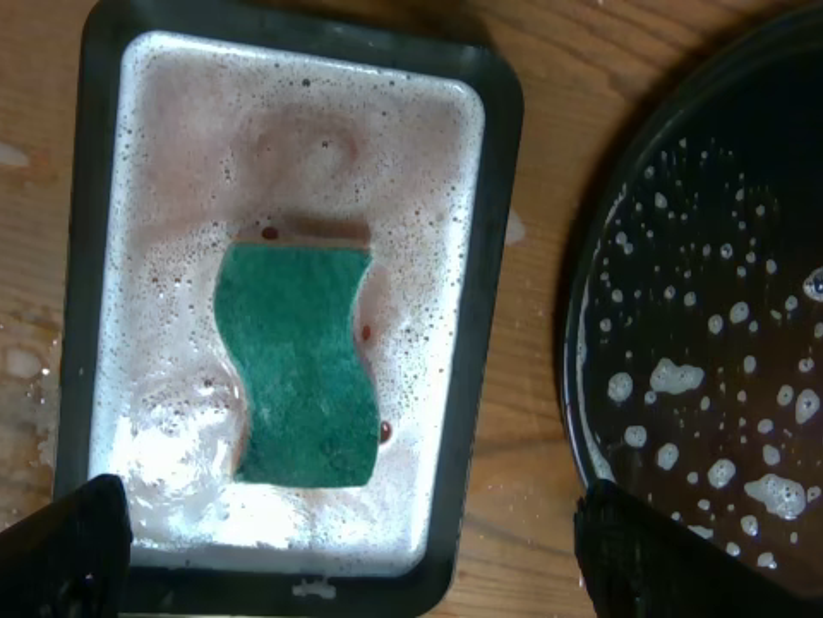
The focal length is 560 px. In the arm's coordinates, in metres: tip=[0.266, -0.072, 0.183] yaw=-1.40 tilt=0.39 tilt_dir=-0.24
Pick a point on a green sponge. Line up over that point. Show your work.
Green sponge: at (287, 285)
Spot straight below the gripper: (296, 348)
Offset right in the image ≈ -0.004 m
Offset up in the image ≈ 0.028 m
Image right, in the arm's axes = (cos(yaw), sin(yaw)) = (cos(-1.40), sin(-1.40)) = (0.170, -0.985)
Image up, in the arm's axes = (-sin(yaw), cos(yaw)) = (0.985, 0.170)
Move = offset right × image right + offset up × image up = -0.004 × (0.170, -0.985) + 0.028 × (0.985, 0.170) = (0.027, 0.009) m
Target = tip + move = (0.266, -0.072) + (0.027, 0.009) = (0.293, -0.063) m
Distance to move = √(0.027² + 0.009²) = 0.028 m
Already lined up (within 0.02 m)? 0.028 ≥ 0.02, so no
